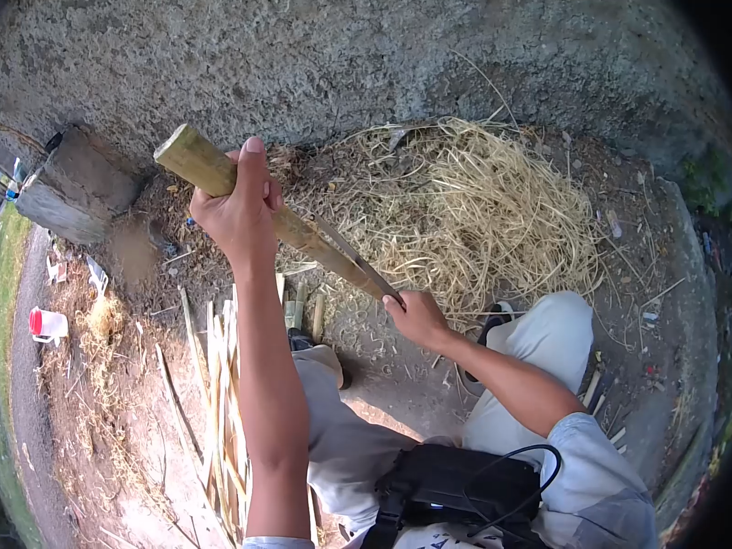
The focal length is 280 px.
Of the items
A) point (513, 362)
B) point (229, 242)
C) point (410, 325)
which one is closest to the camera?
point (229, 242)

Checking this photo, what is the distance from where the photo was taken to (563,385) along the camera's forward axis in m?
0.305

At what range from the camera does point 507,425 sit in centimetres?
36.7

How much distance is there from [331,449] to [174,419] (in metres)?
0.829

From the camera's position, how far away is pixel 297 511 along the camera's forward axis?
230mm

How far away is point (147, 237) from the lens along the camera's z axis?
0.930 meters

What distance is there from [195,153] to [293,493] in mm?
359

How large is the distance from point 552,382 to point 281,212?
1.362 feet

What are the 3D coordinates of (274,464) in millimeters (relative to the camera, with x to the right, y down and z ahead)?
(-99, 220, 259)

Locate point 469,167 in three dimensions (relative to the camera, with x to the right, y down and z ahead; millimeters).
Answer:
(330, -331, 800)

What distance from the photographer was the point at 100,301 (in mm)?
882

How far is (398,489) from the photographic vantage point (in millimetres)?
292

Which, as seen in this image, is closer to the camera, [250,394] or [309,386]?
[250,394]

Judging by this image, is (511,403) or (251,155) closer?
(251,155)

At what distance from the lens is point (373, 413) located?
0.739m

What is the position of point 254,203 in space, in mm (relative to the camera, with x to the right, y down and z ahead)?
(-91, -59, 216)

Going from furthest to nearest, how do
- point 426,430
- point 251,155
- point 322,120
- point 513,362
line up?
point 322,120, point 426,430, point 513,362, point 251,155

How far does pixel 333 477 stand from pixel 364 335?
49.9 centimetres

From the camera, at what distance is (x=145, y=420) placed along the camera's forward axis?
0.772 m

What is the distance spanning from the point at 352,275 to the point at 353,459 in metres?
0.318

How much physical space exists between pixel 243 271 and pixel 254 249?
0.078 ft

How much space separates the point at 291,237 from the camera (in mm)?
331

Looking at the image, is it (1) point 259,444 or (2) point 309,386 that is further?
(2) point 309,386
